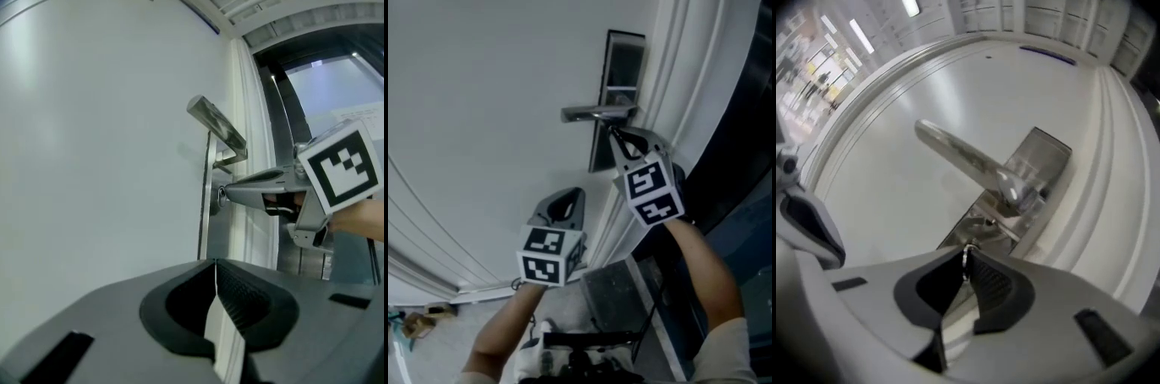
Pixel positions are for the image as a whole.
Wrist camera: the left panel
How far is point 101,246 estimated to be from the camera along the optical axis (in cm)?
10.7

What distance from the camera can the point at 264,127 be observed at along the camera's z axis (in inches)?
13.03

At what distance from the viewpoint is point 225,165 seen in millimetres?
227

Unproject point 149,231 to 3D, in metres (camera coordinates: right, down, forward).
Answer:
(-0.050, 0.045, 0.142)

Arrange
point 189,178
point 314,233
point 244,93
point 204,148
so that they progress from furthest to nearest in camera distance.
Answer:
1. point 244,93
2. point 204,148
3. point 189,178
4. point 314,233

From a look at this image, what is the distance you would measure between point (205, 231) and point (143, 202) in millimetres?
100

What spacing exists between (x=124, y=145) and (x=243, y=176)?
21.9 cm

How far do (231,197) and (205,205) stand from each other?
0.136 ft

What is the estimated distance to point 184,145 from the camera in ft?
0.627

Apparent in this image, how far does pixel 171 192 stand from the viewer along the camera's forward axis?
16.8 cm

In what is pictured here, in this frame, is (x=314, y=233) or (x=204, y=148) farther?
(x=204, y=148)

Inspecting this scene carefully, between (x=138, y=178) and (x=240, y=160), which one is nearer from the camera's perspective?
(x=138, y=178)

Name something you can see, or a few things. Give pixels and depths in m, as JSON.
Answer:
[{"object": "key", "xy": [217, 199], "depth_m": 0.210}]

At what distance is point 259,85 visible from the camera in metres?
0.420

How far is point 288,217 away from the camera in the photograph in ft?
0.416

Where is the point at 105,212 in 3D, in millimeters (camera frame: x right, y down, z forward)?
(-85, 18, 116)

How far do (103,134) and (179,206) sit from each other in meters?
0.123

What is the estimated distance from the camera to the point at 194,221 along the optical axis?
0.185 metres
